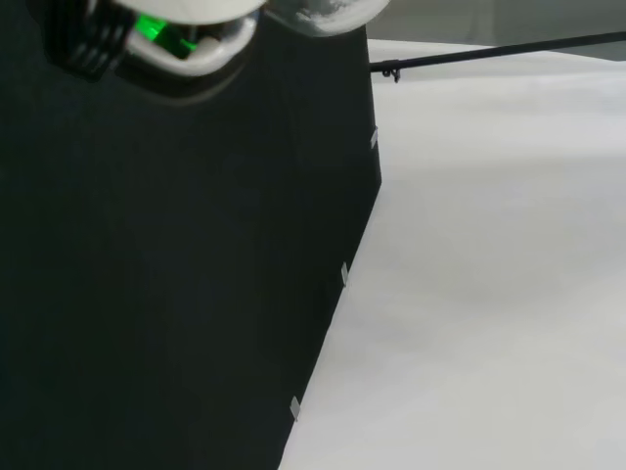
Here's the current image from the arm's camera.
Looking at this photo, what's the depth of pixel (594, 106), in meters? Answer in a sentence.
Pixel (594, 106) is at a depth of 1.229 m.
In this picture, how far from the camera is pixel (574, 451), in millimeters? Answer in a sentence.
Looking through the camera, pixel (574, 451) is about 762 mm away.
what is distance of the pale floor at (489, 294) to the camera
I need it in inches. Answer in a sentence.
The camera is separated from the pale floor at (489, 294) by 37.3 in.
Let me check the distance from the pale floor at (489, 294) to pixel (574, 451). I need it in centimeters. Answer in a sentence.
Measured in 3D, the distance from the pale floor at (489, 294) to pixel (574, 451) is 26.4 cm.
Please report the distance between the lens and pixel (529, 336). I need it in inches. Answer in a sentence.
The depth of pixel (529, 336) is 34.8 in.
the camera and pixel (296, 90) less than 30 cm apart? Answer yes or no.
No.
